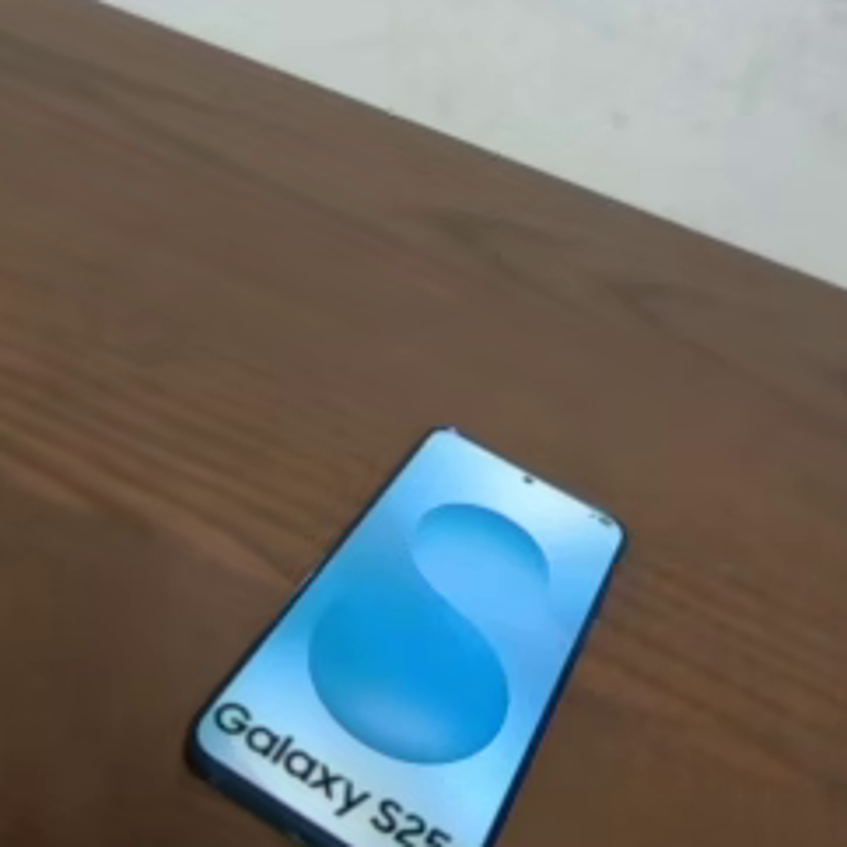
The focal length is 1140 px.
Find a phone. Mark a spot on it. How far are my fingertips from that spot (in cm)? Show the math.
Where the fingertips would meet: at (386, 701), depth ≈ 9.5 cm
Phone: at (369, 729), depth ≈ 28.1 cm
Forward = object depth - fingertip depth = 28.1 - 9.5 = 18.6 cm
Right of the fingertips ≈ -0.6 cm
Down from the fingertips ≈ 7.3 cm
Straight-line distance = √(forward² + right² + down²) = √(18.6² + (-0.6)² + 7.3²) = 20.0 cm
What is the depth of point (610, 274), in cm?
54.1
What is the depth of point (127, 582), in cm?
30.6
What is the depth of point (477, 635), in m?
0.318
